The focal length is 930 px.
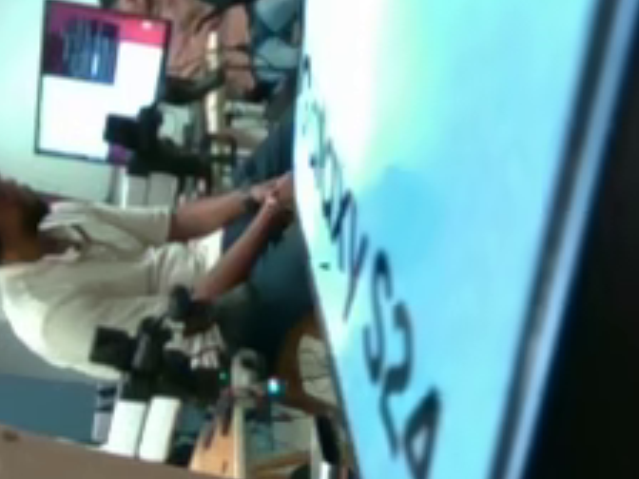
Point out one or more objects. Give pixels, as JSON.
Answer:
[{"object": "phone", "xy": [503, 186]}]

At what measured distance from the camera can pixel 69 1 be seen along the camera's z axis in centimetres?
342.0

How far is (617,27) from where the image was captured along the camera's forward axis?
0.112 feet

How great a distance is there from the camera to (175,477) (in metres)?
0.32

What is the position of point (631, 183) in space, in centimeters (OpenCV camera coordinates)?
(1.2, -0.2, 3.6)

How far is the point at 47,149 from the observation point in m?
3.49

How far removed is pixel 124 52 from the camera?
3.41m

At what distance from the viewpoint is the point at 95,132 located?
11.456ft

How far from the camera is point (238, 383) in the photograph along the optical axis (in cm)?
186.1

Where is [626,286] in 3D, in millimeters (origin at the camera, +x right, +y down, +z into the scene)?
(13, 2, 37)

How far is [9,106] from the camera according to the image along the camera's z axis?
11.799ft
